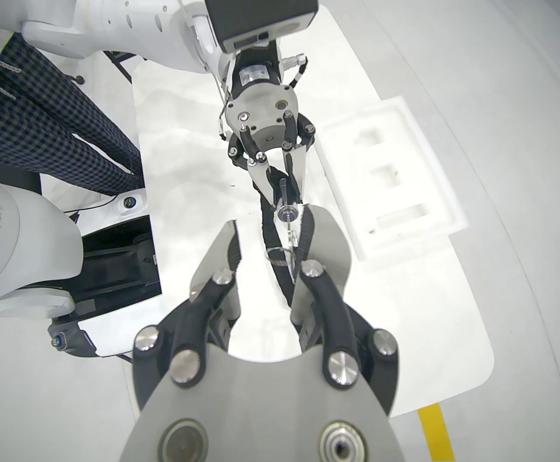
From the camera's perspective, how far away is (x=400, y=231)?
38.1 centimetres

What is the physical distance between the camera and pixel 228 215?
0.47 m

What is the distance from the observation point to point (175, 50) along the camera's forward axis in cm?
26.3

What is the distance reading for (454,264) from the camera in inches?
15.25

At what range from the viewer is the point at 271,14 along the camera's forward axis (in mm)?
120

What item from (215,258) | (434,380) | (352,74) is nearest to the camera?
(215,258)

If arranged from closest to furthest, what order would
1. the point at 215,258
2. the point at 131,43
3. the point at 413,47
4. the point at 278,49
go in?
the point at 215,258 < the point at 278,49 < the point at 131,43 < the point at 413,47

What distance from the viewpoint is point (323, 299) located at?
0.07 meters

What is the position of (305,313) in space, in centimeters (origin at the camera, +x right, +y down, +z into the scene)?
(1.4, 3.6, 8.4)

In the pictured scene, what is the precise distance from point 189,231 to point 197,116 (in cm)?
29.6

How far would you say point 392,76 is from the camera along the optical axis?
3.714 feet

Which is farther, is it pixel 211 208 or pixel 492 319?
pixel 492 319

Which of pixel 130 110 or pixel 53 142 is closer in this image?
pixel 53 142

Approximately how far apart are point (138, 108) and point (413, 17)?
1764mm

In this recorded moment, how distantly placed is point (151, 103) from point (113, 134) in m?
0.42

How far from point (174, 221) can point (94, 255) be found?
452 mm

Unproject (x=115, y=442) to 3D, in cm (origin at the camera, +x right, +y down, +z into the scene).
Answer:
(-79.2, 112.6, 96.0)

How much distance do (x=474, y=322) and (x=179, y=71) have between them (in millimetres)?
910

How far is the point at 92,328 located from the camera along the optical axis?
71.0 cm

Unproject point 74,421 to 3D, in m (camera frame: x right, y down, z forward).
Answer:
(-1.070, 1.084, 1.007)

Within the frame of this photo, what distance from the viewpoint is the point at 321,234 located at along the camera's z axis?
3.93 inches

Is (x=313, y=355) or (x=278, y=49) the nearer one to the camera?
(x=313, y=355)

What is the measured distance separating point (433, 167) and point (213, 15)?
44.8 centimetres
